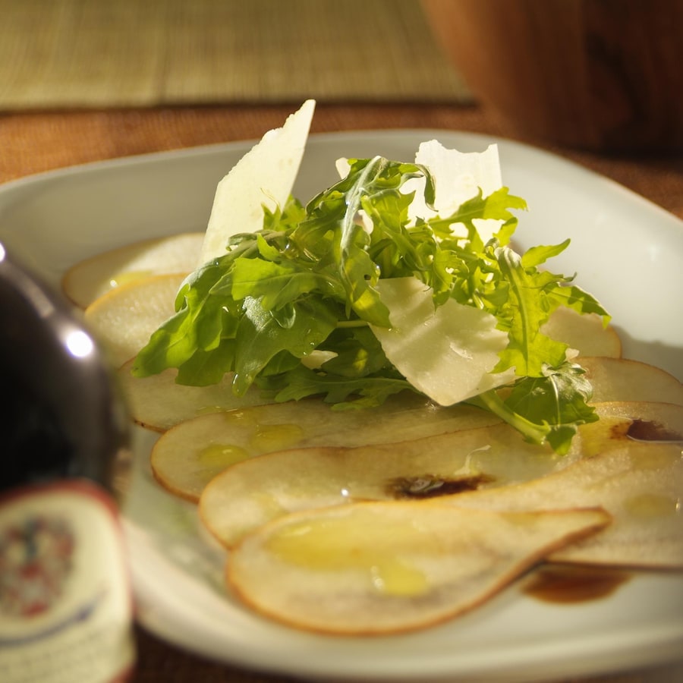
Am I right that the green salad greens is closer to the camera than the thin pear slice @ (393, 562), or not? (Y/N)
N.
What is the true 3D distance from the surface at (420, 297) to the green salad greens @ (335, 301)?
Approx. 1.0 inches.
Are the camera and the dark brown sauce drizzle @ (433, 486) separated by more than 31 inches? (Y/N)
N.
The surface at (557, 432) and the surface at (84, 235): which is further from the camera?
The surface at (84, 235).
Please determine how far apart the dark brown sauce drizzle @ (433, 486) and the thin pear slice @ (393, 562) are.
Approx. 1.6 inches.
